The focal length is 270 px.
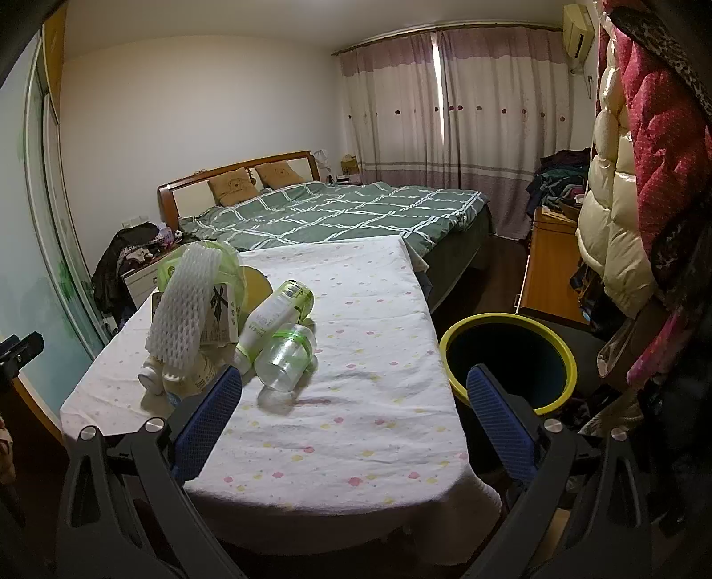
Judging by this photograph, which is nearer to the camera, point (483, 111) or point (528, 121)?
point (528, 121)

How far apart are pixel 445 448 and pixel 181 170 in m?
2.822

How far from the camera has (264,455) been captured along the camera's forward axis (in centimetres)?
22.0

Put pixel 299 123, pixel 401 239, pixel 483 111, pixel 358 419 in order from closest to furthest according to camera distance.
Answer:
pixel 358 419 < pixel 401 239 < pixel 483 111 < pixel 299 123

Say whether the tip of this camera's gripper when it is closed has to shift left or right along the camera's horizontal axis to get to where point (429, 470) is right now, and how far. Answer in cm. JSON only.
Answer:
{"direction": "right", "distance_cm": 6.5}

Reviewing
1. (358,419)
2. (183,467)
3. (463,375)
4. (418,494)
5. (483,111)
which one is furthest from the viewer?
(483,111)

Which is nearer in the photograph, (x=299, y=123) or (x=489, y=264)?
(x=489, y=264)

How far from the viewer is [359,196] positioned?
7.240 ft

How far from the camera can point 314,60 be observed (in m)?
2.703

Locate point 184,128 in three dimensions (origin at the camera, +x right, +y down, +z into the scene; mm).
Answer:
(-1622, -1572, 1914)

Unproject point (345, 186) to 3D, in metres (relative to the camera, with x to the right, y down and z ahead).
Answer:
(-0.077, -1.125, 2.776)

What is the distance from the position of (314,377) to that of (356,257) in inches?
13.31

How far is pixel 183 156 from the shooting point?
200.4 cm

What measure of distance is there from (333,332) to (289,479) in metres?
0.220

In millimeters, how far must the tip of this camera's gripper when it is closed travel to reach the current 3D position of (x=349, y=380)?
188

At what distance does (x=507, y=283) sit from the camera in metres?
1.998

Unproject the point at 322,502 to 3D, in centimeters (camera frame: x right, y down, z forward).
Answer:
(-2.5, 17.6, 17.9)

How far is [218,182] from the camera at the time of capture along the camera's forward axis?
225.0 cm

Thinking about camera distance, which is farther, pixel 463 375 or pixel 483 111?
pixel 483 111

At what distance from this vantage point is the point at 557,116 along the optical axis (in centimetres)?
181.1

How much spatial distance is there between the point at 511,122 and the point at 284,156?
261.5 cm

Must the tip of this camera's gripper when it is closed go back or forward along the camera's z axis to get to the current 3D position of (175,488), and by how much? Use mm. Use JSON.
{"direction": "back", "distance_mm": 86}

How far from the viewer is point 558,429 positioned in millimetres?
60

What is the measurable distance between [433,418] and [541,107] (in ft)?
10.642

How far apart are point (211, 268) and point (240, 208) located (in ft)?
7.055

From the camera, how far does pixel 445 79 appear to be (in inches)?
90.56

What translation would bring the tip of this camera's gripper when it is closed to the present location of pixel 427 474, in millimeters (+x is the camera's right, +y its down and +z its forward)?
(63, 122, 63)
